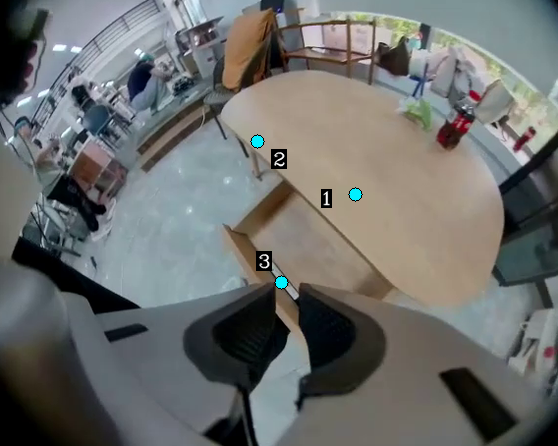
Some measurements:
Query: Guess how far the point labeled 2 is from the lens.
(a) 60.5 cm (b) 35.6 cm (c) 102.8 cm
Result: (b)
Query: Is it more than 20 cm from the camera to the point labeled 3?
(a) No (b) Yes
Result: (b)
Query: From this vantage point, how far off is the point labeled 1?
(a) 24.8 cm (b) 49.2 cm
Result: (a)
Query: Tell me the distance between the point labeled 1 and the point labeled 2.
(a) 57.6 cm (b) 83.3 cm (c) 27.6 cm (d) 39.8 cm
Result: (c)
